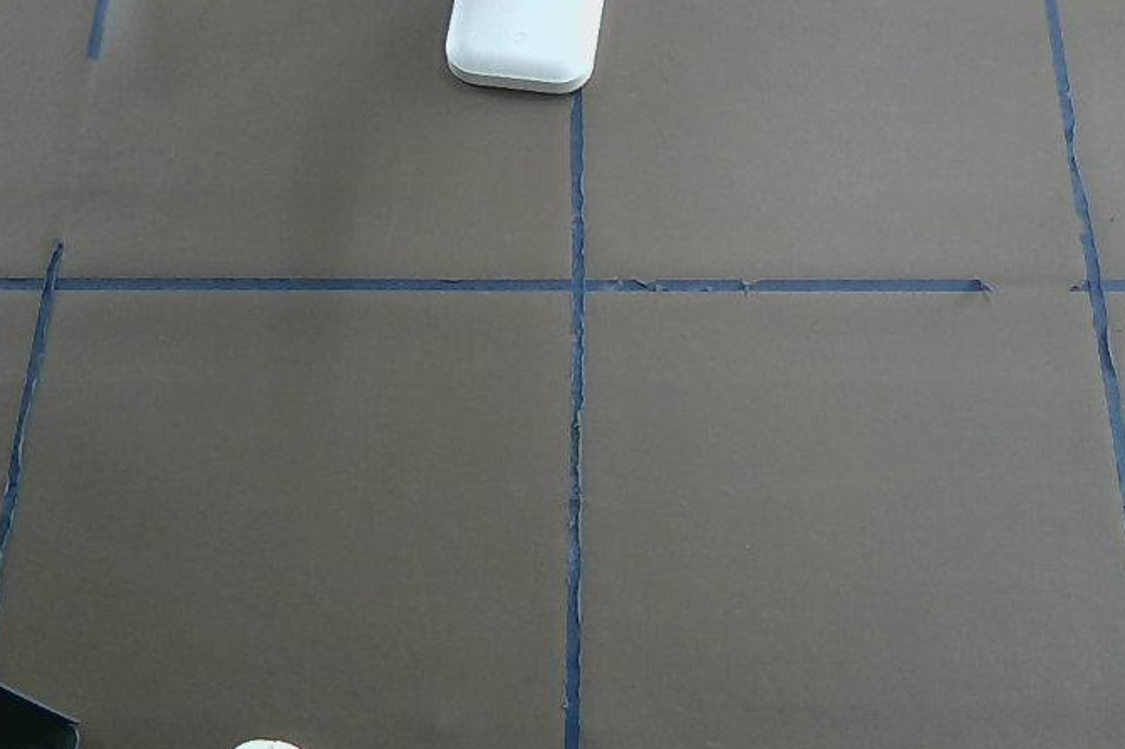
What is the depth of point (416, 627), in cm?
80.4
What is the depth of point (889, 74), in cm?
97.3
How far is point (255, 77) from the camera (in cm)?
96.9
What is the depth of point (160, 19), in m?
0.979
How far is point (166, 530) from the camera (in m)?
0.826
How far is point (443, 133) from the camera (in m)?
0.945
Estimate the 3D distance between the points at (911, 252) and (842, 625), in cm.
30.0
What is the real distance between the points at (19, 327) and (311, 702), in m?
0.372
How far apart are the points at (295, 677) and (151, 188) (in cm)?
41.1
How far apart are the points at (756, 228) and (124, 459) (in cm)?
50.4
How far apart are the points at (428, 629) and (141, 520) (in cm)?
21.9
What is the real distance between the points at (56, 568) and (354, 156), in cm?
38.4
